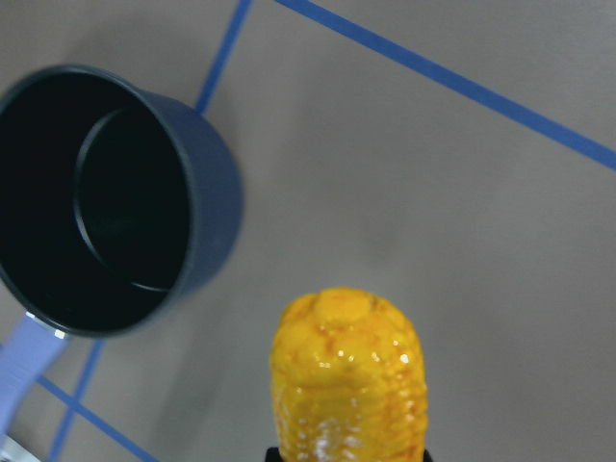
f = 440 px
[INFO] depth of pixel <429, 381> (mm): 332
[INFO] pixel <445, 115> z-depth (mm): 304
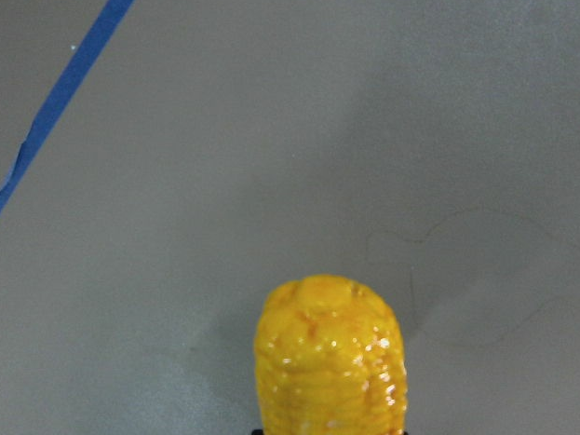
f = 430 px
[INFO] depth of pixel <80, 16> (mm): 195
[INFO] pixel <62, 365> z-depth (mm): 225
